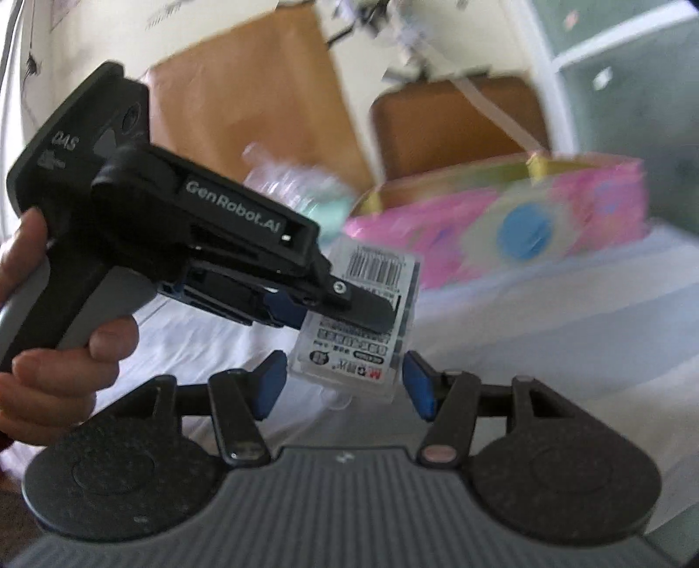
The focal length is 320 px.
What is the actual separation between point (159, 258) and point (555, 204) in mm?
256

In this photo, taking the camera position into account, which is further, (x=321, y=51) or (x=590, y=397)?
(x=321, y=51)

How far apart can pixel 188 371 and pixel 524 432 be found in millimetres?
275

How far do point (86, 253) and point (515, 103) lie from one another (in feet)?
2.24

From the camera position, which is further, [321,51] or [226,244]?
[321,51]

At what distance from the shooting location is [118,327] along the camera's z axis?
0.346 feet

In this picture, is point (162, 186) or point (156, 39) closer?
point (162, 186)

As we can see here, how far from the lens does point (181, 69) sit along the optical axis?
543mm

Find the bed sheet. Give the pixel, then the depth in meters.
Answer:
[545,328], 0.167 meters

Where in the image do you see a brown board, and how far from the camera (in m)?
[454, 127], 0.536 m

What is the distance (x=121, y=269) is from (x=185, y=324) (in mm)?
320

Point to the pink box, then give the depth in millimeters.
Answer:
(480,236), 228 millimeters

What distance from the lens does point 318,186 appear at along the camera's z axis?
546 millimetres

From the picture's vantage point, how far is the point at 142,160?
0.07 metres

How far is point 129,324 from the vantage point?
4.33 inches

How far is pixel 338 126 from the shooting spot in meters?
0.59

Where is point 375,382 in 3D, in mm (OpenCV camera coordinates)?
(15, 44, 139)

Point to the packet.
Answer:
[380, 266]

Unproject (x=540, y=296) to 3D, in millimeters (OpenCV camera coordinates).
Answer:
(140, 9, 199)

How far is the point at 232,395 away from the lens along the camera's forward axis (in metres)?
0.08

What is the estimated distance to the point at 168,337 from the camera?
364 millimetres
